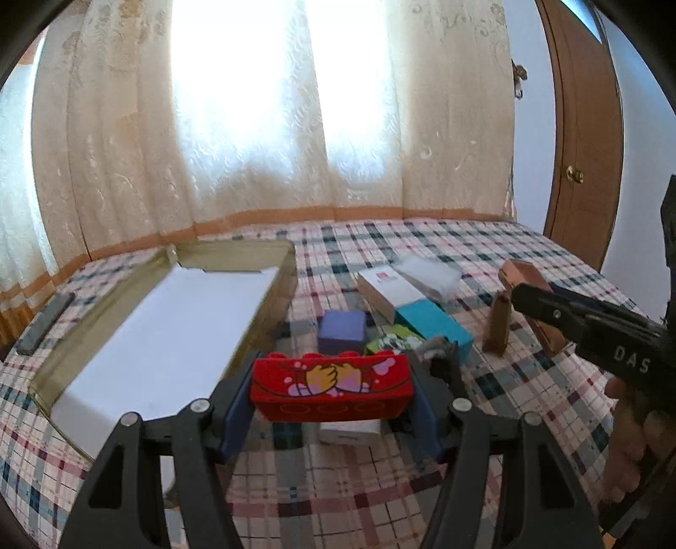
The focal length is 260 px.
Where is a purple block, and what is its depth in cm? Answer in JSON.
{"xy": [342, 332], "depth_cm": 21.1}
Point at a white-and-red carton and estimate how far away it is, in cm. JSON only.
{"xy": [387, 292], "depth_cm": 24.9}
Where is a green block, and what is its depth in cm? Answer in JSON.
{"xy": [389, 343], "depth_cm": 18.2}
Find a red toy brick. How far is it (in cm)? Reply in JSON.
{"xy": [332, 387], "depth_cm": 9.1}
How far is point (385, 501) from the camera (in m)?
0.108
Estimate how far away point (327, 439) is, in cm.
14.2
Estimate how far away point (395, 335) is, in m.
0.188
